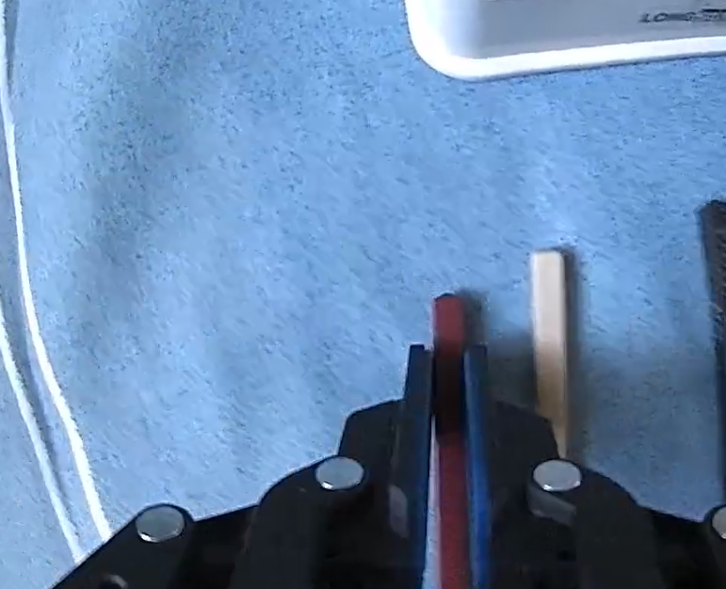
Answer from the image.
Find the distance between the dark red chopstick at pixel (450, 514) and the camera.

approximately 12.6 cm

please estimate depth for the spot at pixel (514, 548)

approximately 6.8 cm

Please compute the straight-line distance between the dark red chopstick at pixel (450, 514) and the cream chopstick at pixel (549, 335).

approximately 4.8 cm

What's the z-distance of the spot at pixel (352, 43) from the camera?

approximately 14.6 cm

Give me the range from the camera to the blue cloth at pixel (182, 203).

approximately 14.5 cm

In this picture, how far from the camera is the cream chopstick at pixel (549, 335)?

approximately 12.8 cm

